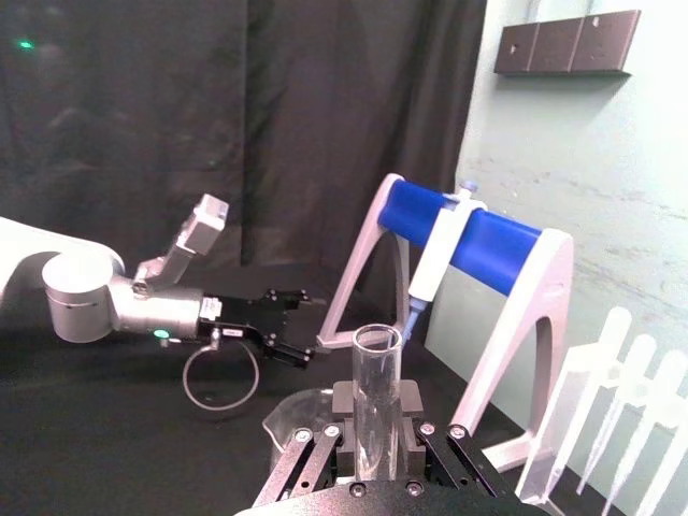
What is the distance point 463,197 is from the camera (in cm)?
45.0

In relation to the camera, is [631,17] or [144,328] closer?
[144,328]

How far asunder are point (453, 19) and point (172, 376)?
85.1 cm

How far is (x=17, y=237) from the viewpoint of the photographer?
429 mm

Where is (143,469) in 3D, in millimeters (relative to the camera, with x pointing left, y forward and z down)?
(192, 403, 202)

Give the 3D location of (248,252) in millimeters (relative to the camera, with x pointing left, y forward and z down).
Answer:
(208, 935, -15)

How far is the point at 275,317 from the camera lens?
49.0 centimetres

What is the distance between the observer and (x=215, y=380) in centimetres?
54.1

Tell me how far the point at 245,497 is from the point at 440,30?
0.899m

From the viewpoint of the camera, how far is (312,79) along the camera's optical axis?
0.849m

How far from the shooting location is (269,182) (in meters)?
0.894

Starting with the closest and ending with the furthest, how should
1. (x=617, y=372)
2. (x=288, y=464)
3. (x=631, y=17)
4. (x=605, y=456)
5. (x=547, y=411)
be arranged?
1. (x=288, y=464)
2. (x=617, y=372)
3. (x=547, y=411)
4. (x=631, y=17)
5. (x=605, y=456)

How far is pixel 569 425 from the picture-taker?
1.218 ft

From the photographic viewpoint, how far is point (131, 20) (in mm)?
684

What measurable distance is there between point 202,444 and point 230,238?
0.521 m

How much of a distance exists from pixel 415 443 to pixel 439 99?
2.990 feet

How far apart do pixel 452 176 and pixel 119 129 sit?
27.44 inches

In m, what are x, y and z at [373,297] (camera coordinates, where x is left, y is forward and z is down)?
(-0.078, 1.091, 0.099)

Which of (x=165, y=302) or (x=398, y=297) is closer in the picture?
(x=165, y=302)

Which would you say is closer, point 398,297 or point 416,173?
point 398,297

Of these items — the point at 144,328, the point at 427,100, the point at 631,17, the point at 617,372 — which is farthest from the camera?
the point at 427,100

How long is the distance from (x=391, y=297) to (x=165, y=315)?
72.9 cm

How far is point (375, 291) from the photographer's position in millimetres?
1091
